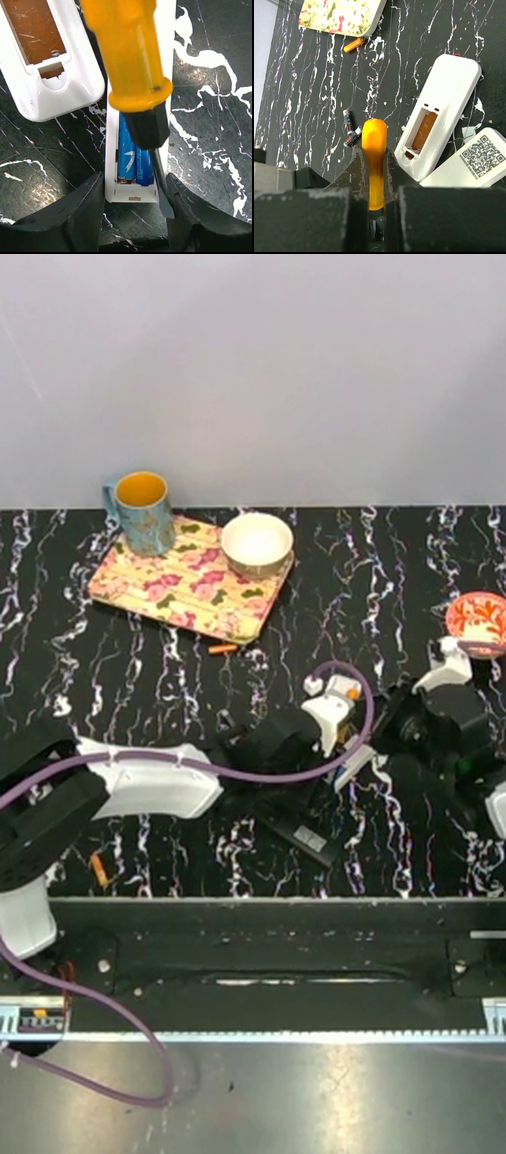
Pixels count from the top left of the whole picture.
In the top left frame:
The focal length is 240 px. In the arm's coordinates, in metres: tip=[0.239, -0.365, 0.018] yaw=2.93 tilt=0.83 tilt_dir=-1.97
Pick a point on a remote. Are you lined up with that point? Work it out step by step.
Remote: at (125, 195)
Going straight down, the gripper lands at: (134, 179)
Offset right in the image ≈ -0.008 m
Offset up in the image ≈ -0.008 m
Image right, in the arm's axes = (cos(yaw), sin(yaw)) = (cos(2.93), sin(2.93)) = (-0.978, 0.210)
Image up, in the arm's axes = (-sin(yaw), cos(yaw)) = (-0.210, -0.978)
Move = offset right · image right + offset up · image up = -0.008 · (-0.978, 0.210) + (-0.008) · (-0.210, -0.978) = (0.010, 0.006) m
Target = tip + move = (0.239, -0.365) + (0.010, 0.006) = (0.249, -0.359) m
Distance to move = √(0.010² + 0.006²) = 0.012 m
Lined up (within 0.02 m)? 0.012 < 0.02, so yes
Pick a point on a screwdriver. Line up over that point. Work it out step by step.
Screwdriver: at (127, 48)
Going straight down, the gripper lands at: (134, 179)
Offset right in the image ≈ -0.020 m
Offset up in the image ≈ 0.048 m
Image right, in the arm's axes = (cos(yaw), sin(yaw)) = (cos(2.93), sin(2.93)) = (-0.978, 0.210)
Image up, in the arm's axes = (-sin(yaw), cos(yaw)) = (-0.210, -0.978)
Move = offset right · image right + offset up · image up = -0.020 · (-0.978, 0.210) + 0.048 · (-0.210, -0.978) = (0.009, -0.051) m
Target = tip + move = (0.239, -0.365) + (0.009, -0.051) = (0.248, -0.416) m
Distance to move = √(0.009² + (-0.051)²) = 0.052 m
Lined up already (within 0.02 m)? 0.052 ≥ 0.02, so no
